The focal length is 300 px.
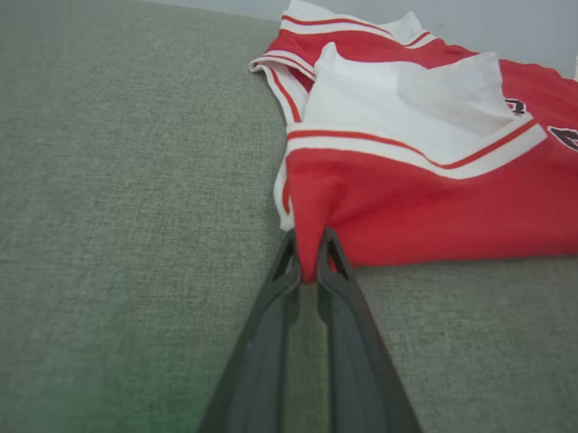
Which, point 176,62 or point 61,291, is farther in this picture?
point 176,62

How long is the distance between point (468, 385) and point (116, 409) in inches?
4.23

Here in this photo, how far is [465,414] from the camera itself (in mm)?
89

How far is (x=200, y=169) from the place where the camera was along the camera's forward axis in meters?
0.13

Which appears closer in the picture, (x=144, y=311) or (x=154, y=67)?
(x=144, y=311)

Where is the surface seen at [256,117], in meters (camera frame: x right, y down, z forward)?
(-0.018, -0.053, 0.156)

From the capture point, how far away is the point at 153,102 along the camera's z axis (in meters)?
0.15

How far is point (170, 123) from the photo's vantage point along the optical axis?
0.14 m

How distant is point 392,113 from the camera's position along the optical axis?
0.16 metres

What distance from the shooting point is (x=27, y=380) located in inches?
3.22

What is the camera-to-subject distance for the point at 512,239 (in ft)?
0.40

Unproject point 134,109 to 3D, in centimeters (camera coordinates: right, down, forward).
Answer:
(-7.8, -5.4, 14.8)

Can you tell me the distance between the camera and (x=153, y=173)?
0.410ft

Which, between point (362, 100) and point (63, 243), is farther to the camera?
point (362, 100)

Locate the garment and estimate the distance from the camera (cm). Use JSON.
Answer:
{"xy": [462, 204], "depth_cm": 12.8}

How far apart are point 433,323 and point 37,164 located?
0.17 m

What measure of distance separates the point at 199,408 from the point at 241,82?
16.6 cm

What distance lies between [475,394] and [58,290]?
0.457 ft
